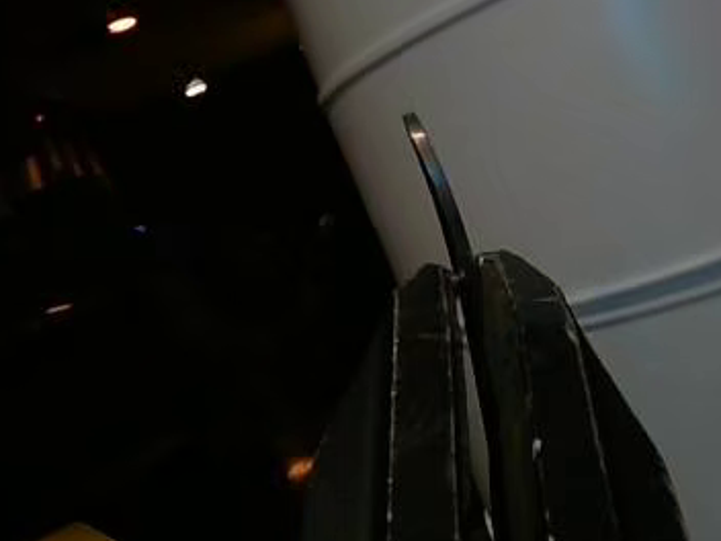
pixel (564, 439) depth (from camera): 7.2 centimetres
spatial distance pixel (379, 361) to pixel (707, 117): 23.6 centimetres
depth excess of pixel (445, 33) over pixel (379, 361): 23.2 centimetres
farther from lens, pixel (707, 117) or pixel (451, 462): Pixel (707, 117)
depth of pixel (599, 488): 6.9 centimetres
